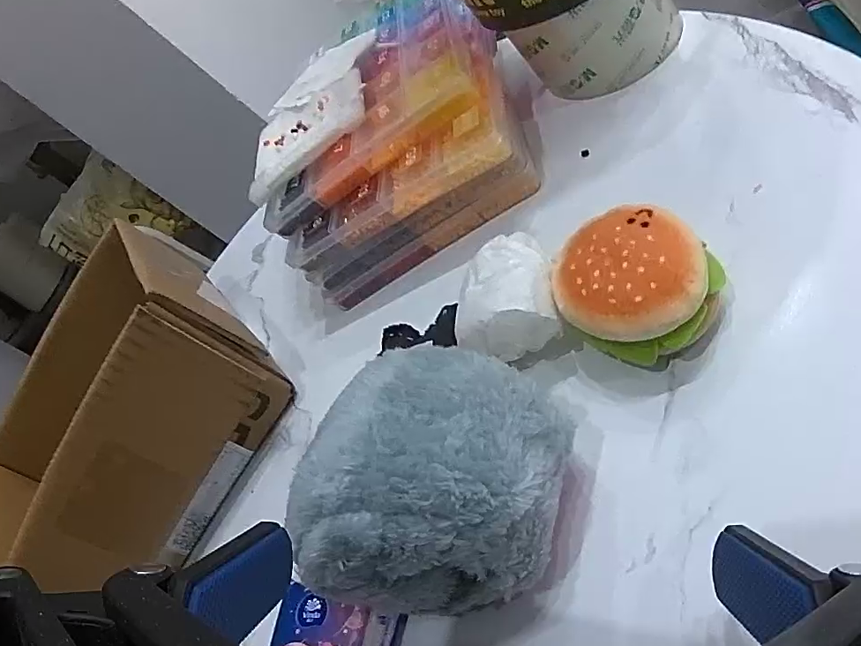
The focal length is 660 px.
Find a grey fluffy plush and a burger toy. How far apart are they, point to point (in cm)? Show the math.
Grey fluffy plush: pixel (425, 490), depth ≈ 16.4 cm
Burger toy: pixel (636, 279), depth ≈ 20.1 cm
Gap in the image plane ≈ 8.5 cm
Depth gap = 20.1 − 16.4 = 3.7 cm
Total distance = √(gap in the image plane² + depth gap²) = √(8.5² + 3.7²) = 9.3 cm
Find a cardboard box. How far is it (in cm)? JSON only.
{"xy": [140, 379], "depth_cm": 26.7}
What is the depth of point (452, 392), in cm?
17.8
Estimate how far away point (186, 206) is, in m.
1.016
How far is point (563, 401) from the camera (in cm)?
23.7
